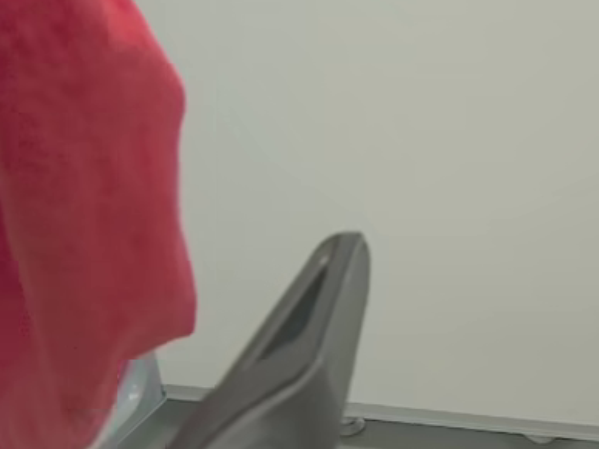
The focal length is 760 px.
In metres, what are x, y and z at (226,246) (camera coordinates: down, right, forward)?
(0.022, -0.074, 0.865)

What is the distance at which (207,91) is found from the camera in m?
0.789

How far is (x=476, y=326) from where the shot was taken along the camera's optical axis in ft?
2.603

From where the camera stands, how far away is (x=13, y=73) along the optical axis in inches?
3.77

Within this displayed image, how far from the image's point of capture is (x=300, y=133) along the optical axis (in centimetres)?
77.5

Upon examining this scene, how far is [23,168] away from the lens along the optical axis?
10.4 centimetres

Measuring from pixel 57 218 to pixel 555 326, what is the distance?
71.8cm

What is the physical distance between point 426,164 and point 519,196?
9.6cm

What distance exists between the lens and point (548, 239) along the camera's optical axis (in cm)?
72.2

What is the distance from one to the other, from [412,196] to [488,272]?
109mm

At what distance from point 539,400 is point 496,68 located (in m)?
0.365

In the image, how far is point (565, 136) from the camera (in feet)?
2.203

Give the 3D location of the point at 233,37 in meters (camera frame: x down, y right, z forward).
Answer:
(-0.180, -0.063, 0.758)

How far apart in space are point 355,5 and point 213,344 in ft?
1.400

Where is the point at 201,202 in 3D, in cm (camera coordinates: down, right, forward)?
(-2.4, -9.8, 84.8)

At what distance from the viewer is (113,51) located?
0.332 feet

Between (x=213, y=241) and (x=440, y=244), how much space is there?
24.7cm

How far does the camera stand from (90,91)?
0.102m
